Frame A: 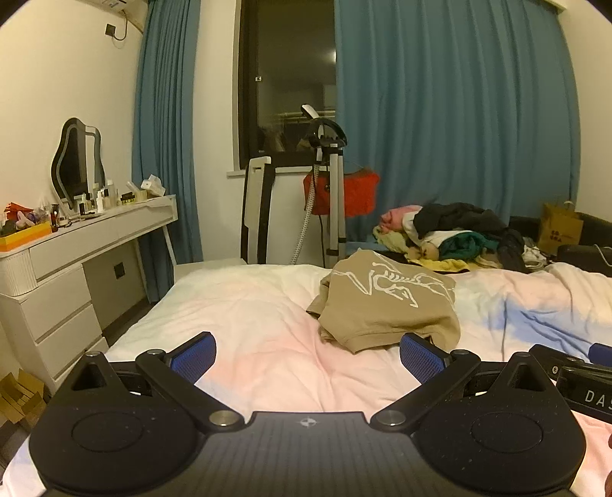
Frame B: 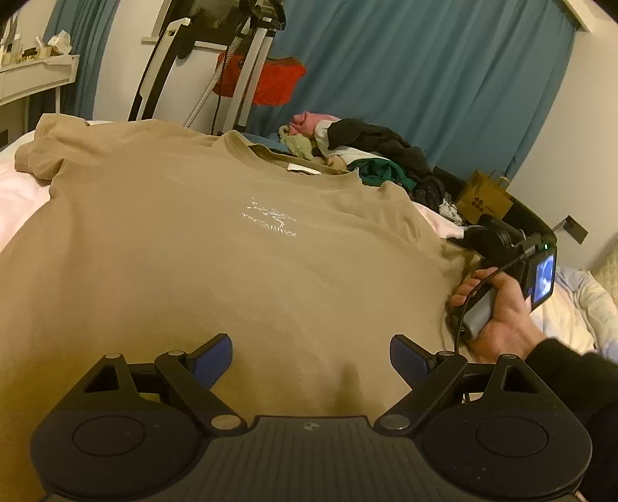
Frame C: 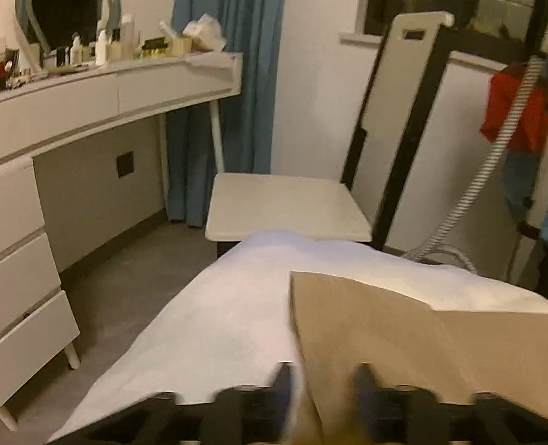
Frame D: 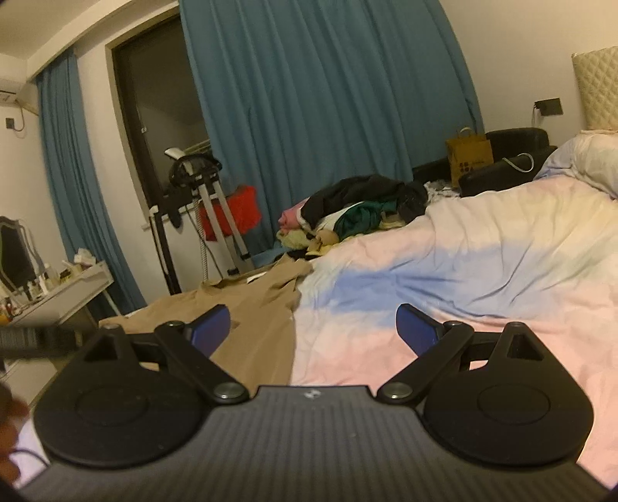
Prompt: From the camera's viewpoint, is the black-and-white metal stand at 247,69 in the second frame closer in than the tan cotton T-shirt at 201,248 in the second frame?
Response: No

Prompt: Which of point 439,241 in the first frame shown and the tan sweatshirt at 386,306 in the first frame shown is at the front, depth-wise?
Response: The tan sweatshirt at 386,306 in the first frame shown

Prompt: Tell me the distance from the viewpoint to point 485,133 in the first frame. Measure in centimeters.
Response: 130.5 centimeters

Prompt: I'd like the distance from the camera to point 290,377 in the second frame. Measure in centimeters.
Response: 16.8 centimeters

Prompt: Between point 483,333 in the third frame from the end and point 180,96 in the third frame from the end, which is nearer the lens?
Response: Point 483,333 in the third frame from the end

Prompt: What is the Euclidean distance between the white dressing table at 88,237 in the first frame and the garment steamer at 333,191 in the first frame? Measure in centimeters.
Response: 109.4 centimeters

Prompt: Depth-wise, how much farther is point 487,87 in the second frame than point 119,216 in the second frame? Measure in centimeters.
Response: 98.1 centimeters

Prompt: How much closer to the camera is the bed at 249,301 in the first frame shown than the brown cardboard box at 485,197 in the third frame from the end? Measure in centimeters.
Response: 83.5 centimeters

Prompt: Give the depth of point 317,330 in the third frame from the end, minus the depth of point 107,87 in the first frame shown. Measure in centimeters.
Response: -111.3 centimeters

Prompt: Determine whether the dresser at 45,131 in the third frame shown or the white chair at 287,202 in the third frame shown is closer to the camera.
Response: The dresser

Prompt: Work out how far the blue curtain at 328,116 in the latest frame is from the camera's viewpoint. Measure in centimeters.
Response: 154.4 centimeters

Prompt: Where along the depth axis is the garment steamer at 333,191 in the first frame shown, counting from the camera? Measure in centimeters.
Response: 111.1 centimeters

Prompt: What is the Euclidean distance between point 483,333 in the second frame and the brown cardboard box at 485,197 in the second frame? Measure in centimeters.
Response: 144.6 centimeters

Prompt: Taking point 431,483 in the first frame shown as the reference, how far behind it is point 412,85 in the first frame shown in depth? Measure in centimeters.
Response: 127.9 centimeters

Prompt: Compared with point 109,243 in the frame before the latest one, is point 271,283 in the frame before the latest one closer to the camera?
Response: Yes

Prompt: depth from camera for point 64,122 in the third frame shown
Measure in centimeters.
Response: 78.8 centimeters

